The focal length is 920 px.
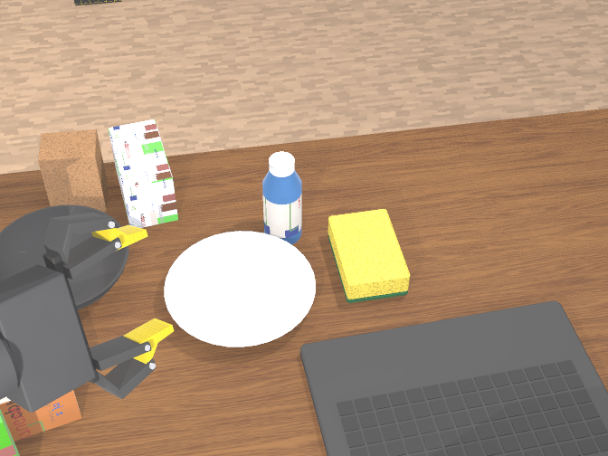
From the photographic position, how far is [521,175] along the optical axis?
1234 mm

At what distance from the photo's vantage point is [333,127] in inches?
102.31

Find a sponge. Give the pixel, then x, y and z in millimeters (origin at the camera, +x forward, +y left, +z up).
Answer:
(367, 256), at (1084, -75, -33)

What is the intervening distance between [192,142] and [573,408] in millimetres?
1742

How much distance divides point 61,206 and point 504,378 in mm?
560

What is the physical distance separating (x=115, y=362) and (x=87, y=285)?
1.552 ft

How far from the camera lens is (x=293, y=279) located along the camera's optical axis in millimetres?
1091

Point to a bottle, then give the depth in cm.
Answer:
[282, 198], 108.3 cm

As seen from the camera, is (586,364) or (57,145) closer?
(586,364)

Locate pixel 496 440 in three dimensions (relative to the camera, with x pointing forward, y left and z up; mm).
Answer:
(941, -195, -216)

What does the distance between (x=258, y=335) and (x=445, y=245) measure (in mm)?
272

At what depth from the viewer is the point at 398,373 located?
99.8cm

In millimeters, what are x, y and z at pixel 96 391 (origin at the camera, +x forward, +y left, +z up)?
(994, 224, -176)

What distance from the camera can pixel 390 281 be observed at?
1.06 metres

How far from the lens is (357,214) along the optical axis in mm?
1132

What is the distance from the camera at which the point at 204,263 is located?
110.9 cm

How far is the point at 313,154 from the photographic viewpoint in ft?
4.14

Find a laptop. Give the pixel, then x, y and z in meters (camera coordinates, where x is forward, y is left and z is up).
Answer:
(466, 390), at (0.982, -0.172, -0.172)

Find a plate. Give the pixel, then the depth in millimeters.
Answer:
(240, 289), 1089 millimeters
